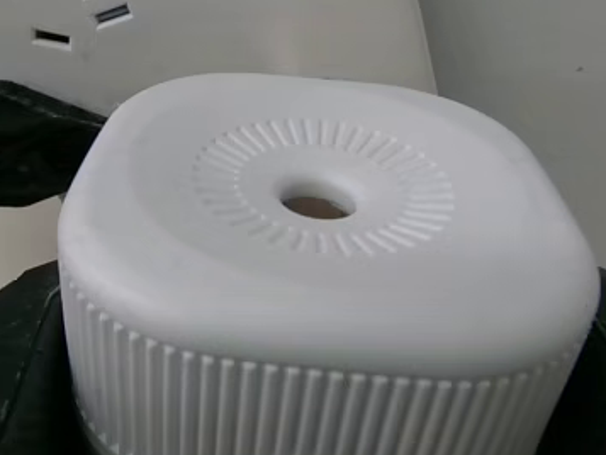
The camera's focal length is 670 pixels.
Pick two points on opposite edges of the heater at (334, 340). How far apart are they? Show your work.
Real span ≈ 5.2 cm
Endpoints: (67, 340), (584, 340)
Apparent span = 584 - 67 = 517 px
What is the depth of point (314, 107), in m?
0.095
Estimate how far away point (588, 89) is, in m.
0.166
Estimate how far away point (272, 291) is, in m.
0.061
